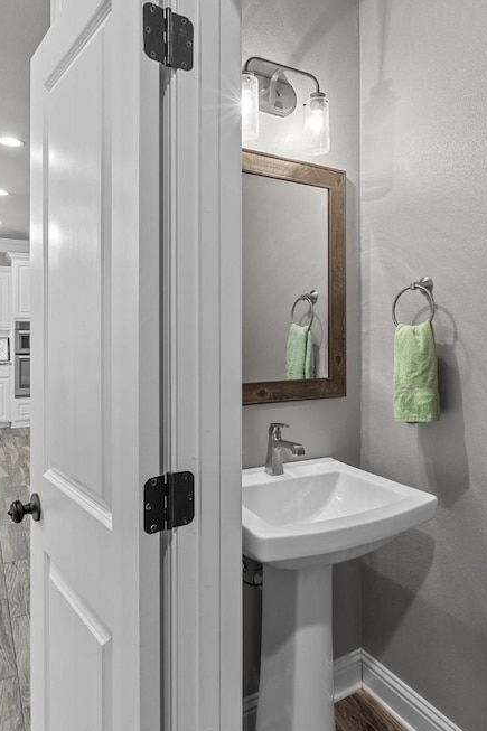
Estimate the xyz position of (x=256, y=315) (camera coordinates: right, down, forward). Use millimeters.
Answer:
(43, -167, 1781)

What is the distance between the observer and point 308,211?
1.85 metres

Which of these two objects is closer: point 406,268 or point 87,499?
point 87,499

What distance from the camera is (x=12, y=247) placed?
797 centimetres

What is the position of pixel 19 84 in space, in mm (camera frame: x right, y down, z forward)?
(-1287, -1615, 3022)

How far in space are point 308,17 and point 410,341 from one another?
3.85 feet

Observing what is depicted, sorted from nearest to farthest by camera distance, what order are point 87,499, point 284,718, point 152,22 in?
point 152,22 → point 87,499 → point 284,718

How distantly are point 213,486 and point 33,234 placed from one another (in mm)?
834

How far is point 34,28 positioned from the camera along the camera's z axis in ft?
8.00

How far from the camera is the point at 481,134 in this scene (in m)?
1.56

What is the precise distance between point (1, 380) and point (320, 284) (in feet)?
22.9

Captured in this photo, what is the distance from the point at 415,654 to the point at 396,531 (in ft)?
2.34

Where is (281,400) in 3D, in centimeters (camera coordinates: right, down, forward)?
(13, 11, 183)

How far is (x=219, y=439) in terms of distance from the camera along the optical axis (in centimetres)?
97

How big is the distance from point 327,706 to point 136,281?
1.35m

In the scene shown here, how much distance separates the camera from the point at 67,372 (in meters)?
1.17

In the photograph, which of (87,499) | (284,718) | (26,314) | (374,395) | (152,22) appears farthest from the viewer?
(26,314)

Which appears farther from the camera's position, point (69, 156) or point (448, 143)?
point (448, 143)

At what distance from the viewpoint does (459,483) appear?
171 cm

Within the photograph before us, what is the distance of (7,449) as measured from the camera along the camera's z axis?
6479 mm

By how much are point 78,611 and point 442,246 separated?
1403mm

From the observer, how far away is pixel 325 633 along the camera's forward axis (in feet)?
5.21

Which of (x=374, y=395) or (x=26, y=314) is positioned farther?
(x=26, y=314)
